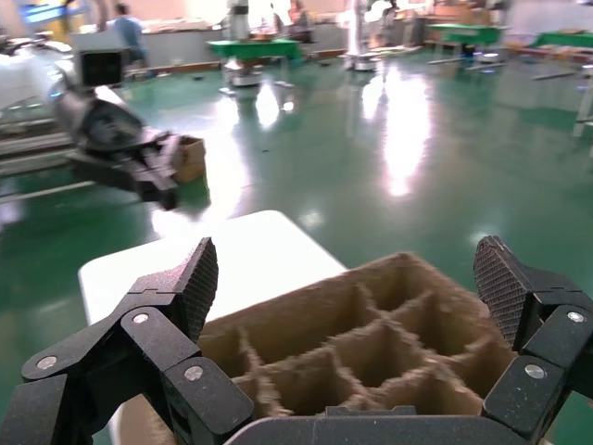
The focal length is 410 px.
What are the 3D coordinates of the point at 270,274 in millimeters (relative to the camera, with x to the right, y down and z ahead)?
(-64, 131, 1016)

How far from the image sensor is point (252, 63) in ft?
21.80

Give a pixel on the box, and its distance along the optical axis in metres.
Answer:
[403, 268], 0.608 metres

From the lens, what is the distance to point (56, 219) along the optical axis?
2928 mm

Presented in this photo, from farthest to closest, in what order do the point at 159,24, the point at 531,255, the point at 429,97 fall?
1. the point at 159,24
2. the point at 429,97
3. the point at 531,255

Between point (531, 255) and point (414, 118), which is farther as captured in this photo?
point (414, 118)

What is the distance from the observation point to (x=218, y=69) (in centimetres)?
750.5

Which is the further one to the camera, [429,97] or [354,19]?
[354,19]

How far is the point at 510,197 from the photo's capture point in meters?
3.11

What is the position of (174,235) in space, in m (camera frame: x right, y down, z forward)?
(-0.798, 0.089, 2.703)

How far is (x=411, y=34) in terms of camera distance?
8158 millimetres

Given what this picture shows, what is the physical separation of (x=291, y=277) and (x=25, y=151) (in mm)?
3112

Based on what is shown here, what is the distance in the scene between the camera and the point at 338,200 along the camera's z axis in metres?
3.10

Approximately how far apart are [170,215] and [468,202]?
2.23 m

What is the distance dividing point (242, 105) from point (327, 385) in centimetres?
529.8

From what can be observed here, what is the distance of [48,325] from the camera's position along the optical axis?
2031 millimetres

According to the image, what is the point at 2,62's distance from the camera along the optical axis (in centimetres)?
58.7

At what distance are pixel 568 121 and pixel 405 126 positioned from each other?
209.4cm
